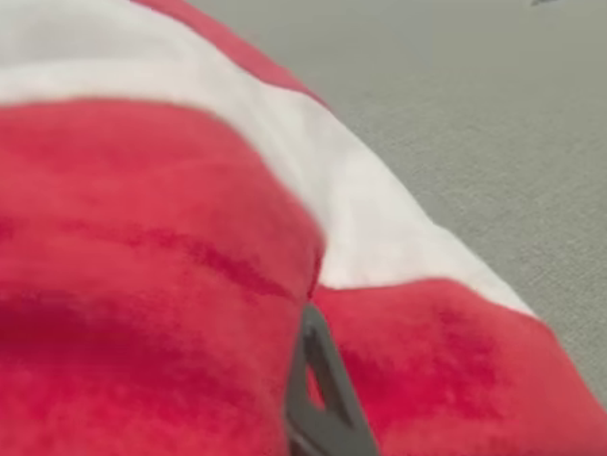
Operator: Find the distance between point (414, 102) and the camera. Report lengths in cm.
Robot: 38.9cm
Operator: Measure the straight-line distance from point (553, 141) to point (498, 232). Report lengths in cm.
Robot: 9.9cm
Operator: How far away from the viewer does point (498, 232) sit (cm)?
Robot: 30.0cm
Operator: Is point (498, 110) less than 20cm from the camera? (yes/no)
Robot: no
